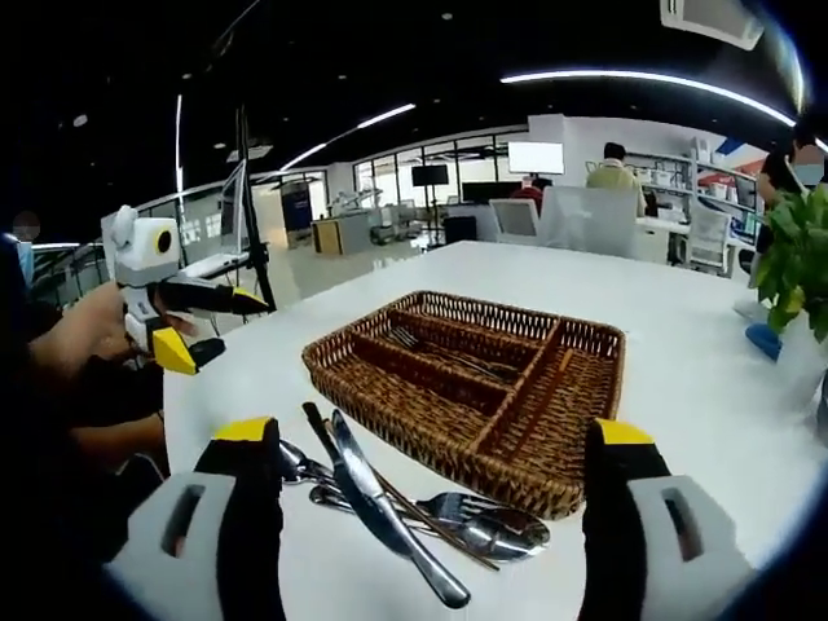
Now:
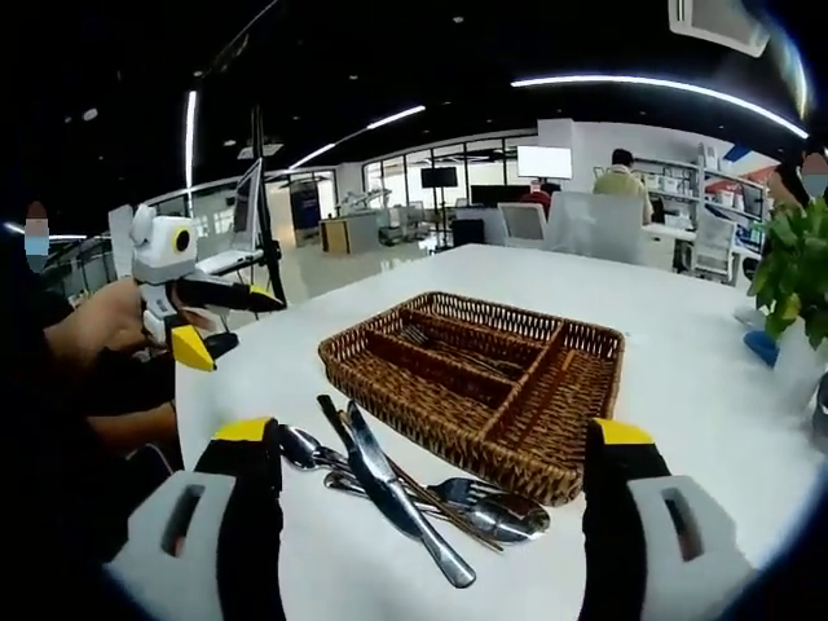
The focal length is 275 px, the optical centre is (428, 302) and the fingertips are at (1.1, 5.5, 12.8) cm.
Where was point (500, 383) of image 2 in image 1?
[493, 388]
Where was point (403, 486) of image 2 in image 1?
[391, 501]
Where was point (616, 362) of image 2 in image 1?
[617, 362]
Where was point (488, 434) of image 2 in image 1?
[481, 445]
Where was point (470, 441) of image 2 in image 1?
[461, 454]
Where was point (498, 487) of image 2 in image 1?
[493, 501]
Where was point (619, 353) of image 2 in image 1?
[619, 352]
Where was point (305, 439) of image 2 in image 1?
[289, 451]
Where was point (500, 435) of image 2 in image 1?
[494, 444]
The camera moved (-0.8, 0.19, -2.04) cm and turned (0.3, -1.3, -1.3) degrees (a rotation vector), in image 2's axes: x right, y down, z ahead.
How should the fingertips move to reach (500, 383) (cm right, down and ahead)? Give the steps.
Match in image 1: (493, 388)
Lens distortion: small
With the camera's turn undone = (493, 388) rotated by (-0.3, 1.3, 1.3) degrees = (498, 392)
Disparity in y = 392 − 383 = 9 px, too small to triangulate
Estimated depth ≈ 26.8 cm
Right of the camera ≈ 7.4 cm
Down from the camera ≈ 8.4 cm
From the fingertips = (right, down, depth) − fingertips = (7.4, 8.4, 26.8) − (1.1, 5.5, 12.8) = (6.3, 2.9, 14.0) cm
Between the fingers? no
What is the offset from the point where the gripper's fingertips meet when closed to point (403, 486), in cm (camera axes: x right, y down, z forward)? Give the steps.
Match in image 1: (391, 501)
Lens distortion: too large to triangulate
Estimated depth ≈ 20.0 cm
Right of the camera ≈ -2.2 cm
Down from the camera ≈ 16.1 cm
From the fingertips = (right, down, depth) − fingertips = (-2.2, 16.1, 20.0) − (1.1, 5.5, 12.8) = (-3.3, 10.6, 7.2) cm
Between the fingers? no
